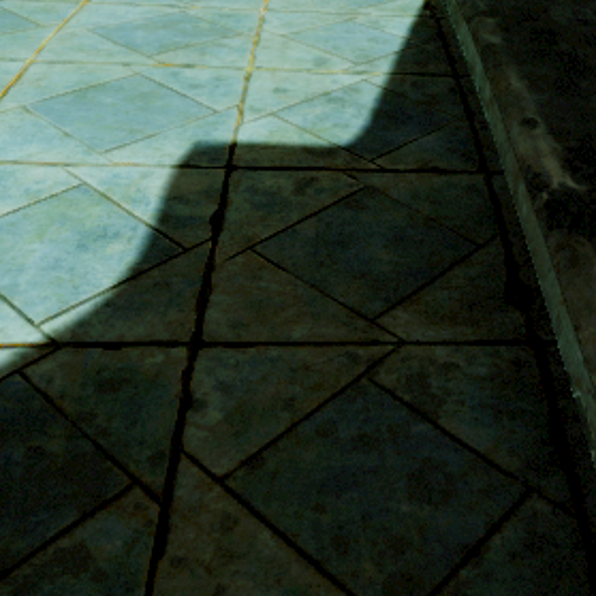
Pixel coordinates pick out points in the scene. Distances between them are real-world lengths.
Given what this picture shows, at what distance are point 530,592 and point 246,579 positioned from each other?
0.58 meters

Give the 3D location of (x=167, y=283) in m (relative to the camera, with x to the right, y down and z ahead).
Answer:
(-0.36, -0.05, 2.02)

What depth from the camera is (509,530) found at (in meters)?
1.51

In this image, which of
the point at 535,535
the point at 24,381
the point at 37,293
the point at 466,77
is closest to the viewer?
the point at 535,535

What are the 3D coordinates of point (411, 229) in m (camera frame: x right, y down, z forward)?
(0.37, -0.22, 2.15)

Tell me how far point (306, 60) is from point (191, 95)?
582 mm

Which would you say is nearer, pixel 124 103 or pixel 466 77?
pixel 124 103

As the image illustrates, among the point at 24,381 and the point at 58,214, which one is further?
the point at 58,214

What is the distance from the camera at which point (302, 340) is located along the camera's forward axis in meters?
1.86

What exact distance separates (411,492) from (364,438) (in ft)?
0.55

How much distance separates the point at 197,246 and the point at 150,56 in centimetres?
133

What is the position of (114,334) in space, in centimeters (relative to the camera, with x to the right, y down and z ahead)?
(-47, 8, 190)

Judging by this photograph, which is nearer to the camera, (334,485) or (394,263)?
(334,485)

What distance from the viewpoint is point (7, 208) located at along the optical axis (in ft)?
7.40

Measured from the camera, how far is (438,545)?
1500 millimetres

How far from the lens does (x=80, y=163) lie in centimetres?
242

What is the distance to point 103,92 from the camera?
277 cm

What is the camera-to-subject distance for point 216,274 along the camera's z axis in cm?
204

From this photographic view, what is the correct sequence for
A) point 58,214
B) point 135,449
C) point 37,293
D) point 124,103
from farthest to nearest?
point 124,103
point 58,214
point 37,293
point 135,449

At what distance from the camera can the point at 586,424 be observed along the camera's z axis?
146 cm

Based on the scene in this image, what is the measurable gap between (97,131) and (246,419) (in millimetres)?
1380

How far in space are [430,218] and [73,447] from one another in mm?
1212

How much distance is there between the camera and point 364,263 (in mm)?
2053
